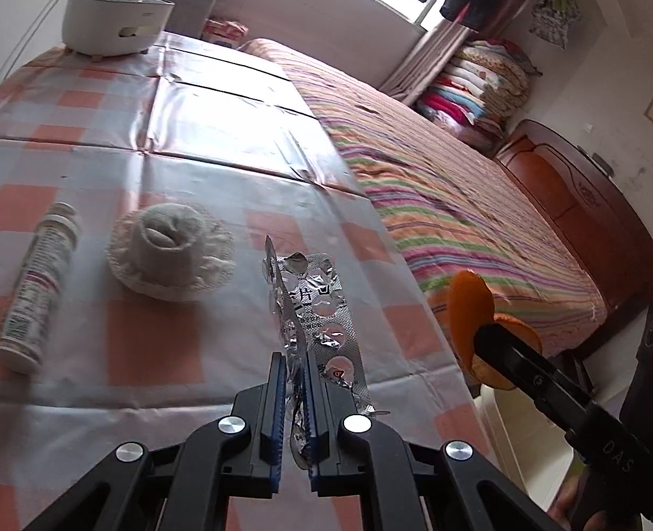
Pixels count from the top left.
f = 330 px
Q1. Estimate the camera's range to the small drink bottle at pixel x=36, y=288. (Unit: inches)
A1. 4.6

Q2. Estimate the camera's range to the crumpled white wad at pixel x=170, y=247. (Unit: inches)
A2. 6.7

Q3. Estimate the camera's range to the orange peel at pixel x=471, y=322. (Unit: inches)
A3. 6.0

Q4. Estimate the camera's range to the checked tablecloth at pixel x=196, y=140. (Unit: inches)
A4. 13.1

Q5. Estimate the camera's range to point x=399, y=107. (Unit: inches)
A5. 53.8

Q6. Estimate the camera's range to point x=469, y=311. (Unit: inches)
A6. 6.1

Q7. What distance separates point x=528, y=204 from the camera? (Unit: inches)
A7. 72.3

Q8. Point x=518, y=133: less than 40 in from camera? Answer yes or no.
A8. no

